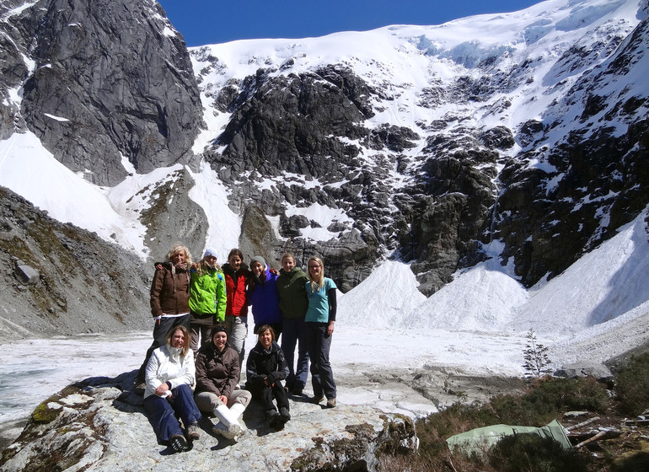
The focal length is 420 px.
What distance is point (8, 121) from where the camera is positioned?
189 feet

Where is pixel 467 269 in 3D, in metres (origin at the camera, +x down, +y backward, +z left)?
(4.08, -50.97, -17.51)

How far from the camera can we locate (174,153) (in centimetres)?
7288

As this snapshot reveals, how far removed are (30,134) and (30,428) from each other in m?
68.9

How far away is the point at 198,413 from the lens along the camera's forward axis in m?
5.08

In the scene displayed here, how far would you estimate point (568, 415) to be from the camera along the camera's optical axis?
324 inches

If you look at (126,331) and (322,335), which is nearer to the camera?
(322,335)

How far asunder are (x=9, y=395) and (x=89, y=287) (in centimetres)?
2455

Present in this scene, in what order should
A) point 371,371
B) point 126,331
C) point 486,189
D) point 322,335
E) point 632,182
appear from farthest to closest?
point 486,189 > point 632,182 > point 126,331 > point 371,371 > point 322,335

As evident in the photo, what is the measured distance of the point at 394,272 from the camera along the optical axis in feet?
177

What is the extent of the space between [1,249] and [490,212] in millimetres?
52562

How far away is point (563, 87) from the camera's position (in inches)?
2913

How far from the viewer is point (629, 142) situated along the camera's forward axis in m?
46.3

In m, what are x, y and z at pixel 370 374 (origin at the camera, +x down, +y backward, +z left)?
(4.87, -14.61, -1.61)

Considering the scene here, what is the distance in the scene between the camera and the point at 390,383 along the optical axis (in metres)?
13.3

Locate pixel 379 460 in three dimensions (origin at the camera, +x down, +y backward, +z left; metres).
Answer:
(2.80, -5.18, -0.69)

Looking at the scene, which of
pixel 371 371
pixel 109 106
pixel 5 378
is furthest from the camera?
pixel 109 106

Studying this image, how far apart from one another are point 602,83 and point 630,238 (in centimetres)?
3629

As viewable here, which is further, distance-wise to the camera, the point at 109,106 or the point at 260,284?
the point at 109,106

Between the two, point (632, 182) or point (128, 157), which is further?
point (128, 157)

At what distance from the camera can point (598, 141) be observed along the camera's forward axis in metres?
50.6

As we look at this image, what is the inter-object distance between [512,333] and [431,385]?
23.7 m

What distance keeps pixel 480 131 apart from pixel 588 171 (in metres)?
26.1
